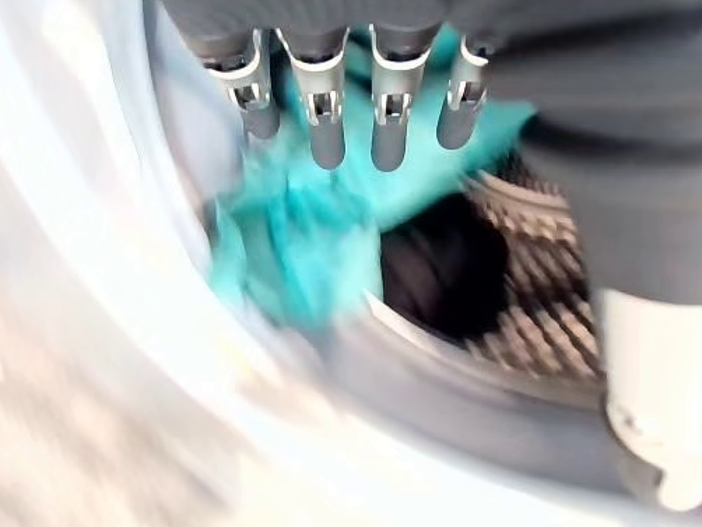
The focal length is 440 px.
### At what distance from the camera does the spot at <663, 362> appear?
92 millimetres

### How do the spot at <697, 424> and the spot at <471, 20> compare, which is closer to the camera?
the spot at <471, 20>

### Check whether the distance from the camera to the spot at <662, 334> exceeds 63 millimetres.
yes

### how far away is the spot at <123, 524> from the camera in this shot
347 millimetres

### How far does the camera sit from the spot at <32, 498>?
363 millimetres

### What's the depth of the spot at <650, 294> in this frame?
81 millimetres

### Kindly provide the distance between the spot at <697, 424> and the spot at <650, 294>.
43 millimetres

